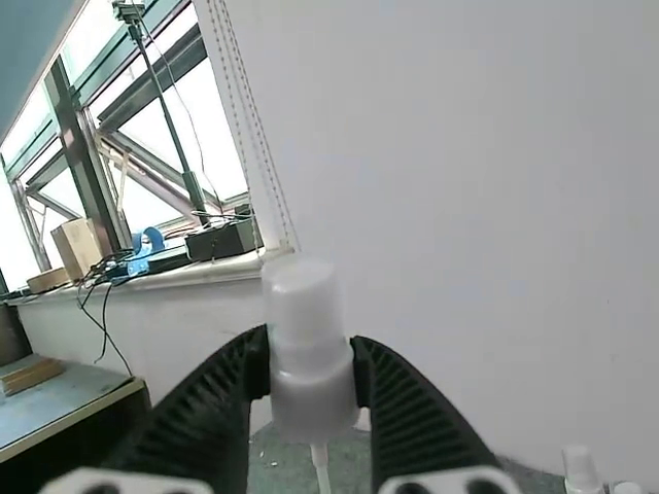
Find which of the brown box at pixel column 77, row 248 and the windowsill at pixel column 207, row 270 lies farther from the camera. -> The brown box
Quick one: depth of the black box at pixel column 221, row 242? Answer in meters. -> About 0.89 m
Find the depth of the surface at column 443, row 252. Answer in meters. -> About 0.53 m
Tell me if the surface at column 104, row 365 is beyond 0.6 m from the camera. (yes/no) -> Yes
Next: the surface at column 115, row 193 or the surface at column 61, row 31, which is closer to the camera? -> The surface at column 61, row 31
